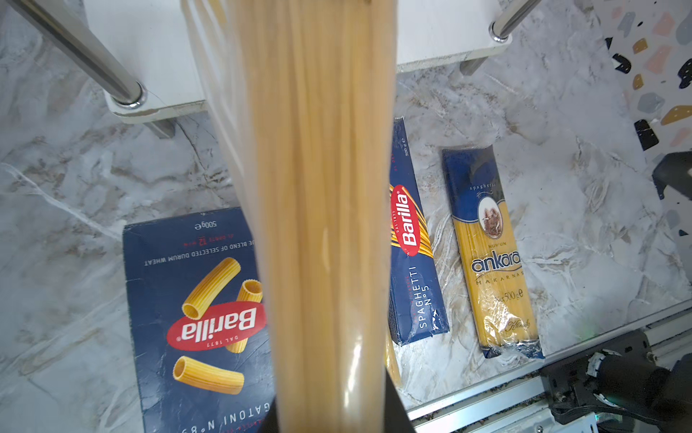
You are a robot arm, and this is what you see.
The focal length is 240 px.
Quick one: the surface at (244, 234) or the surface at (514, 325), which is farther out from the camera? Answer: surface at (514, 325)
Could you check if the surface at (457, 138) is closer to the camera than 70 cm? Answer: Yes
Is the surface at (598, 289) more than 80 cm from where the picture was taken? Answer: No
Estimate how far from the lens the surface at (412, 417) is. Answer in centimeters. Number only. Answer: 30.8
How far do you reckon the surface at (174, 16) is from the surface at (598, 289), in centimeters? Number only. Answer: 67.6
